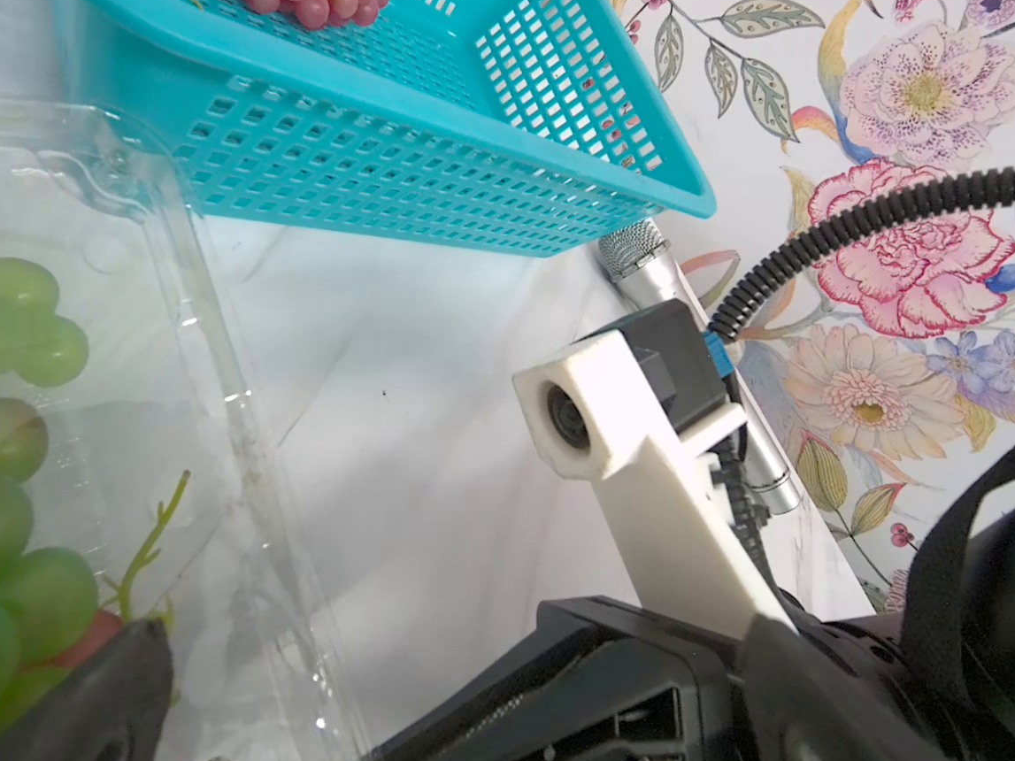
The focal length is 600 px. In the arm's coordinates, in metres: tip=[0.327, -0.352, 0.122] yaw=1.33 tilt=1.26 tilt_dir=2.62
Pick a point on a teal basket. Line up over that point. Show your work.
Teal basket: pixel (406, 152)
Going straight down, the gripper lands at: (195, 735)
Error right in the picture ≈ 0.002 m
Error up in the picture ≈ 0.160 m
Picture right, in the arm's axes = (cos(yaw), sin(yaw)) = (cos(1.33), sin(1.33)) = (0.238, 0.971)
Picture up, in the arm's axes = (-sin(yaw), cos(yaw)) = (-0.971, 0.238)
Move = error right · picture right + error up · picture up = 0.002 · (0.238, 0.971) + 0.160 · (-0.971, 0.238) = (-0.155, 0.040) m
Goal = tip + move = (0.327, -0.352) + (-0.155, 0.040) = (0.172, -0.312) m
Length of the move = √((-0.155)² + 0.040²) = 0.160 m
Already lined up (within 0.02 m)? 0.160 ≥ 0.02, so no
